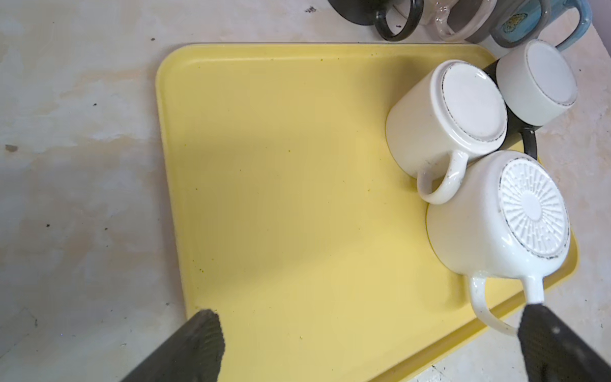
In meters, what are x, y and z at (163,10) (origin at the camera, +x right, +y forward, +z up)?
(-0.115, 0.291, 0.141)

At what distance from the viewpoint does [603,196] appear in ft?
1.31

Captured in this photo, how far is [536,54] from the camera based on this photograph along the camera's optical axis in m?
0.27

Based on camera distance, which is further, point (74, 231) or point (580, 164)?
point (580, 164)

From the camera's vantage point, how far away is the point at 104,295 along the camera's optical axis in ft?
0.79

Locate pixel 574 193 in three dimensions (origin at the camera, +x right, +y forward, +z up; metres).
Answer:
(0.340, 0.382, -0.006)

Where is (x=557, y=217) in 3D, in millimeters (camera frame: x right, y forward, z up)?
(198, 243, -21)

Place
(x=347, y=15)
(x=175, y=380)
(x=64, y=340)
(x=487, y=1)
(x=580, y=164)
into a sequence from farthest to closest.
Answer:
1. (x=580, y=164)
2. (x=347, y=15)
3. (x=487, y=1)
4. (x=64, y=340)
5. (x=175, y=380)

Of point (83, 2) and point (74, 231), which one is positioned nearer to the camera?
point (74, 231)

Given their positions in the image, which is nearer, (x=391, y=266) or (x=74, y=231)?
(x=74, y=231)

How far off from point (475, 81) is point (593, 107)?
1.148ft

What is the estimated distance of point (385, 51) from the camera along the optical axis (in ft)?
1.12

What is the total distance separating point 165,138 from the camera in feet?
0.84

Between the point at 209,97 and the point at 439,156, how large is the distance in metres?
0.19

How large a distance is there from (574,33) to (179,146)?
442 millimetres

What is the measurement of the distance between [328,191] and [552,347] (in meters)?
0.22

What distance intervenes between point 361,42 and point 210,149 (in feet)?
0.62

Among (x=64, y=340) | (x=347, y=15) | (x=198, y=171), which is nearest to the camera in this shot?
(x=64, y=340)

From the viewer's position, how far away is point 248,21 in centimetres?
31.2

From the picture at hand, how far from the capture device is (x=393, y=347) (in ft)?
0.90

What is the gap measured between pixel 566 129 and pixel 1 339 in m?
0.57

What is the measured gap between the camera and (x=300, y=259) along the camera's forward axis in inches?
10.69

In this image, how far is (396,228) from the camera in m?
0.30
